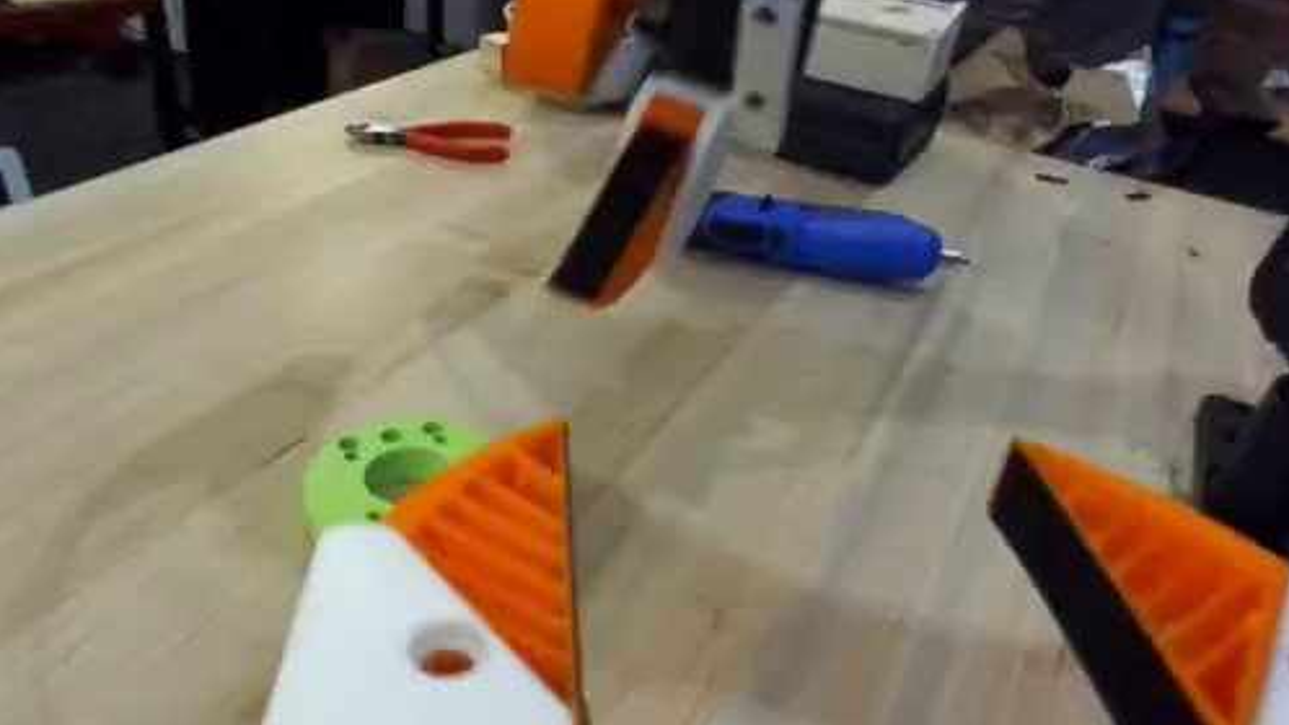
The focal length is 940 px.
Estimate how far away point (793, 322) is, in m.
0.582
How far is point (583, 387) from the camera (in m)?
0.505
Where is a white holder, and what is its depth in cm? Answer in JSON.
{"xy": [394, 700], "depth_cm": 12.3}
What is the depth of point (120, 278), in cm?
55.3
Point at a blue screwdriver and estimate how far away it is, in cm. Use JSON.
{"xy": [819, 236], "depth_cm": 61.2}
